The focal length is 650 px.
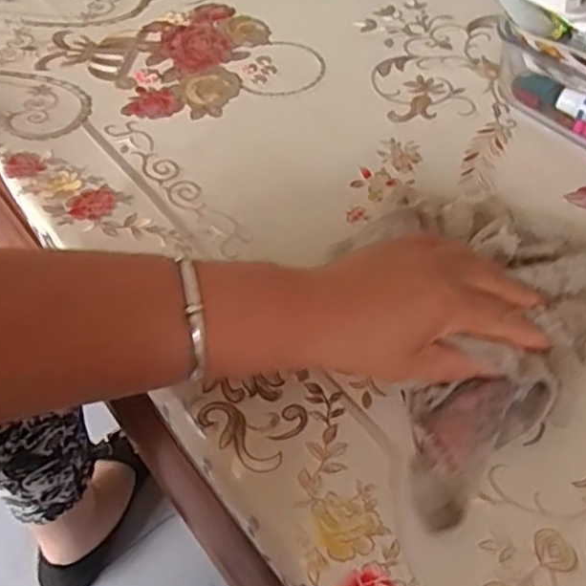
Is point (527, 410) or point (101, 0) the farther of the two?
point (101, 0)

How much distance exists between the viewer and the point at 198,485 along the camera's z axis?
1.855ft

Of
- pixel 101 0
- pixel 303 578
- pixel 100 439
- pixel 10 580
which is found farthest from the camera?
pixel 100 439

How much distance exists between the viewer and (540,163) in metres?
0.486

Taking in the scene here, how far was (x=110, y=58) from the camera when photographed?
0.590m

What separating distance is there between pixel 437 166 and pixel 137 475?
0.566 metres

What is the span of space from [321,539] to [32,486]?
395 mm

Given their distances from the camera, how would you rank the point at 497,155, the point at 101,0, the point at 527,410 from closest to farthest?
1. the point at 527,410
2. the point at 497,155
3. the point at 101,0

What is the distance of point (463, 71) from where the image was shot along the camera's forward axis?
22.15 inches

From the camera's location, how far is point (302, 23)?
612 mm

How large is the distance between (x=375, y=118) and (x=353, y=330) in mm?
260

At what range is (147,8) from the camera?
2.099 feet

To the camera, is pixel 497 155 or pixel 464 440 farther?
pixel 497 155

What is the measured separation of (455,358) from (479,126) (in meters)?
0.248

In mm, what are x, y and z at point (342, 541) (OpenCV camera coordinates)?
(25, 121, 321)

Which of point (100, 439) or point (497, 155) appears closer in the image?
point (497, 155)

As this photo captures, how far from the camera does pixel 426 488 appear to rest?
33.0 cm

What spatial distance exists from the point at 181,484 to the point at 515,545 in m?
0.349

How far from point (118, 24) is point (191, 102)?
0.499 ft

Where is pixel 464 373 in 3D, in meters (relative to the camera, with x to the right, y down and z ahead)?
(0.093, 0.043, 0.351)

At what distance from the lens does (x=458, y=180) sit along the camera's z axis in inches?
18.88

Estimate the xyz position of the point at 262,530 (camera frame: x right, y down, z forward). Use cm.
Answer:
(-1.5, 11.9, 33.2)

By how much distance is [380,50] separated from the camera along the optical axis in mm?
591
